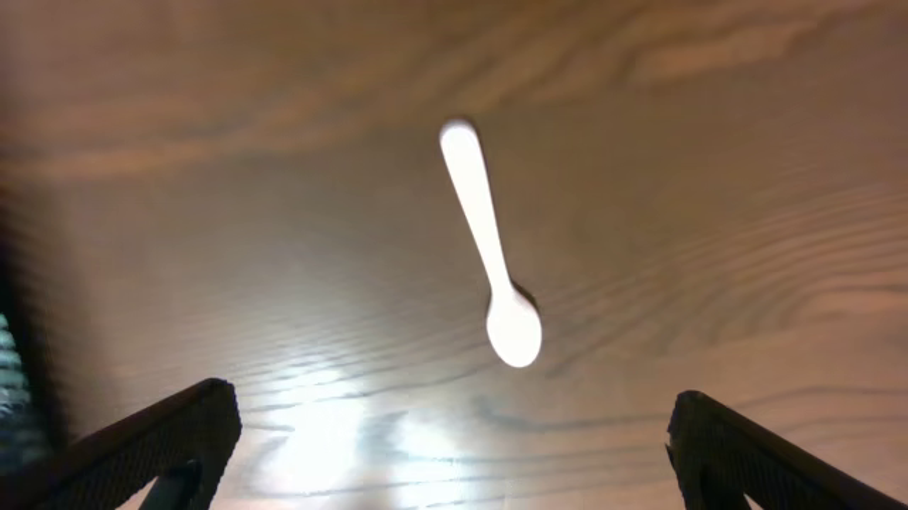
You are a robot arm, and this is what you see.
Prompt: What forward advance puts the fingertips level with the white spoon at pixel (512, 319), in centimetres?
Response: 17.9 cm

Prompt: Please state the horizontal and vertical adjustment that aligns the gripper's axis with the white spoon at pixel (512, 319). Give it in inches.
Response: Right 1.5 in, down 3.5 in

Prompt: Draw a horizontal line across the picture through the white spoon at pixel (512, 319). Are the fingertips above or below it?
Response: Below

